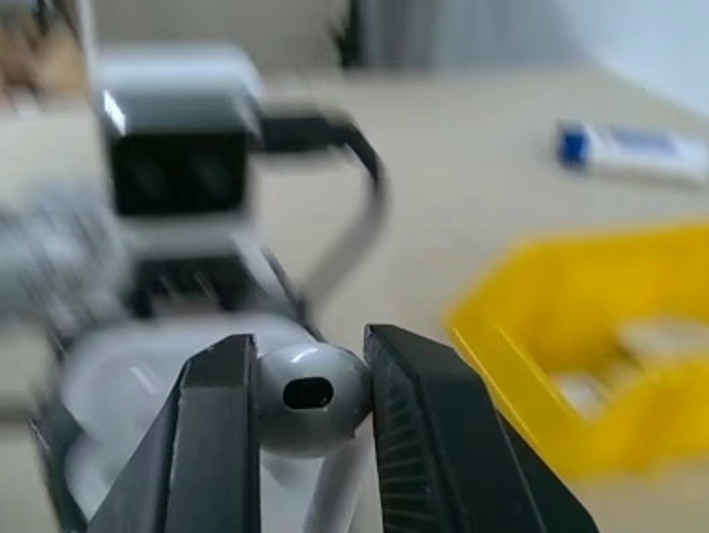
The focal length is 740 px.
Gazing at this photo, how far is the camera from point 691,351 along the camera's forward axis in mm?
441

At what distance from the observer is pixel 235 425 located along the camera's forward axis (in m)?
0.07

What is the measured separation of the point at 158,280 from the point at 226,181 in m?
0.04

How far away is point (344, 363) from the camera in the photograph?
0.10 m

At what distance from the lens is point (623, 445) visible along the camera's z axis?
34.7cm

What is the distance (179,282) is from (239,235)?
2.5cm

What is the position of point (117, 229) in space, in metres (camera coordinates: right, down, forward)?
(-0.073, -0.011, 0.222)

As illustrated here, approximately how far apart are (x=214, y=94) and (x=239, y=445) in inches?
6.11

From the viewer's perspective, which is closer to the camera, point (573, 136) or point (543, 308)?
point (543, 308)

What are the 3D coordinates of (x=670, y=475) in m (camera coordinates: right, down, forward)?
(0.148, 0.099, 0.364)

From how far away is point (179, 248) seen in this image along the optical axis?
0.761 ft

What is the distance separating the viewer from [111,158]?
0.20 meters

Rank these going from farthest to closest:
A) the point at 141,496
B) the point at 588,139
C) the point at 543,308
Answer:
the point at 588,139, the point at 543,308, the point at 141,496

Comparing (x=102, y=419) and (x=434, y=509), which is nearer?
(x=434, y=509)

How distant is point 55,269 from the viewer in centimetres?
28.6

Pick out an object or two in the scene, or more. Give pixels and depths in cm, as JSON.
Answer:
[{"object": "earbud", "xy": [312, 413], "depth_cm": 9.6}]

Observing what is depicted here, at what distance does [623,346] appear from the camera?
1.502 feet

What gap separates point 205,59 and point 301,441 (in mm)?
145
